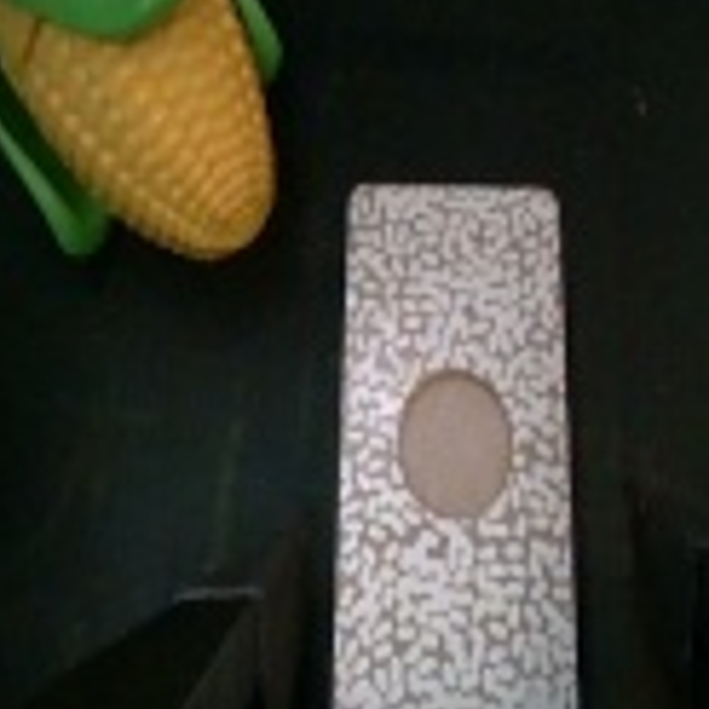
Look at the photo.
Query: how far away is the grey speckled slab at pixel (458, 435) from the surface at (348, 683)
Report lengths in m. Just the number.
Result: 0.033
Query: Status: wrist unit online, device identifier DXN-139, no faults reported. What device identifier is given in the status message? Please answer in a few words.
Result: The identifier is DXN-139.
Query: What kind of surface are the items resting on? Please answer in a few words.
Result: A plain, dark, nearly black surface.
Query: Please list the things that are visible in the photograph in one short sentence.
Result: The view contains a yellow corn cob with green leaves, a pale mottled rectangular object with an oval recess or marking, and dark gripper fingers.
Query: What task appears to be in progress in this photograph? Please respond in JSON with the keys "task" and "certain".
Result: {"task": "possibly approaching or positioning near an object between the gripper's fingers", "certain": false}
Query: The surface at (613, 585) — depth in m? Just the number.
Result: 0.154
